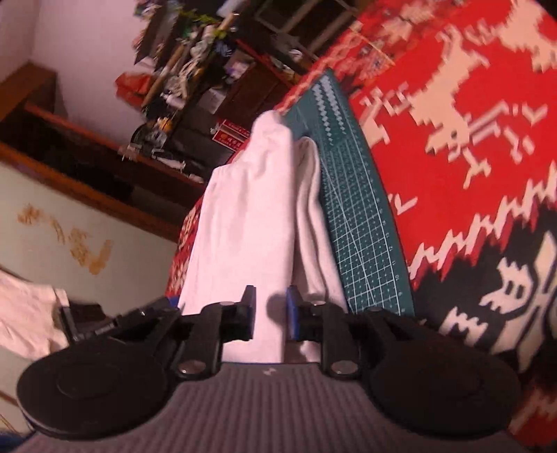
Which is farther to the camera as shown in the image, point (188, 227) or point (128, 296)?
point (128, 296)

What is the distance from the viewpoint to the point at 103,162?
2.308 m

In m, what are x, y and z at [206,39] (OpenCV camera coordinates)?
(-0.385, -1.152, 1.225)

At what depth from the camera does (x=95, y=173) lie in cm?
240.3

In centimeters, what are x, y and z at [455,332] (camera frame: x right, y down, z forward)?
(8.7, 4.8, 9.0)

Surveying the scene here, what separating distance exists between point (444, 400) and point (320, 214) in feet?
0.580

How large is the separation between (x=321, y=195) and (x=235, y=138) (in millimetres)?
1851

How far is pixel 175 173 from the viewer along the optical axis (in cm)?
189.5

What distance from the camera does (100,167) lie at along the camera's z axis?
2.373m

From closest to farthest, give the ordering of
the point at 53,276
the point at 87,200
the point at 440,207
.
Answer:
1. the point at 440,207
2. the point at 53,276
3. the point at 87,200

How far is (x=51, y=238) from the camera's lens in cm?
121.0

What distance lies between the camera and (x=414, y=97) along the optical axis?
0.165m

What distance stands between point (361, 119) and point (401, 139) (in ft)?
0.221

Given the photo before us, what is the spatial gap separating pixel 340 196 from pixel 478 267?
12.8 centimetres

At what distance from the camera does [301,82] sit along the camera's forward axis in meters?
0.409

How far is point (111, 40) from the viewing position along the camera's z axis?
1.311 metres

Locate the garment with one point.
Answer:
[251, 223]

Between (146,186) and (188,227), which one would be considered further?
(146,186)
